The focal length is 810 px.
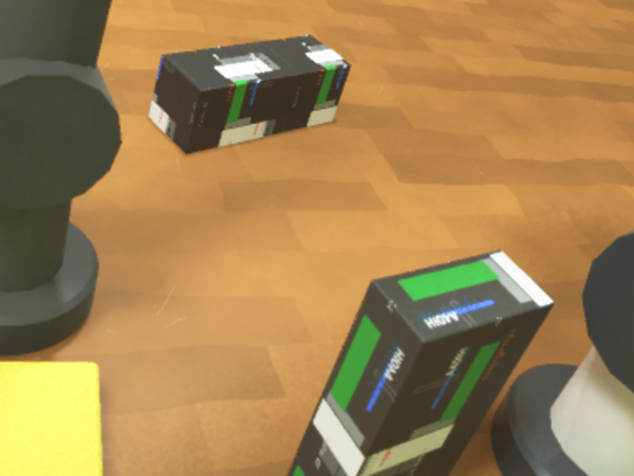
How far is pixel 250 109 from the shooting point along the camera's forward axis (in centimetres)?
75.0

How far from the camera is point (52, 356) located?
0.518m

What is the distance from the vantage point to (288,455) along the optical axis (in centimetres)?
51.7

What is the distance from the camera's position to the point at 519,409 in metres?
0.557

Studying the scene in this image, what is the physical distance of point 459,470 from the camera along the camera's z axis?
549 mm

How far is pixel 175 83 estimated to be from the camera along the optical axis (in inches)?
28.08

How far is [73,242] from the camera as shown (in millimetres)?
551

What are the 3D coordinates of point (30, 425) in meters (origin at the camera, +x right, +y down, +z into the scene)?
(-0.158, 0.102, 0.447)

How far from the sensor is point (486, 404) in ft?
1.517

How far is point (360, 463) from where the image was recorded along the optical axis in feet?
1.390

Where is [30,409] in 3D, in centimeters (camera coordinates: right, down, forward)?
(-16.1, 9.5, 45.5)
